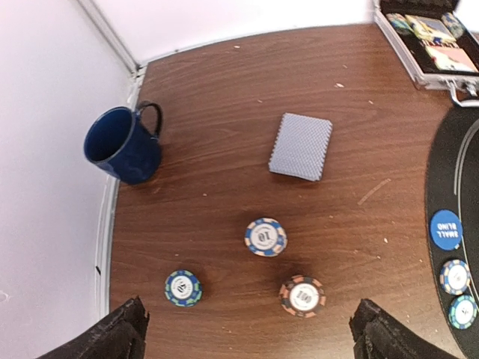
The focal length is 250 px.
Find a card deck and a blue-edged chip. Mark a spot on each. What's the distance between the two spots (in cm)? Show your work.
Card deck: at (300, 146), depth ≈ 30.3 cm
Blue-edged chip: at (264, 237), depth ≈ 26.1 cm
Offset across the image ≈ 11.4 cm
Depth offset = 30.3 − 26.1 = 4.2 cm
Distance = √(offset across the image² + depth offset²) = √(11.4² + 4.2²) = 12.1 cm
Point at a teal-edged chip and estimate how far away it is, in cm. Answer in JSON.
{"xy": [182, 287], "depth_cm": 26.1}
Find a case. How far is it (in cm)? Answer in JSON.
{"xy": [413, 54], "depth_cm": 31.4}
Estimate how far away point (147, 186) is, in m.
0.353
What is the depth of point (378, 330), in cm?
7.2
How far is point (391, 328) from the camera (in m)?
0.065
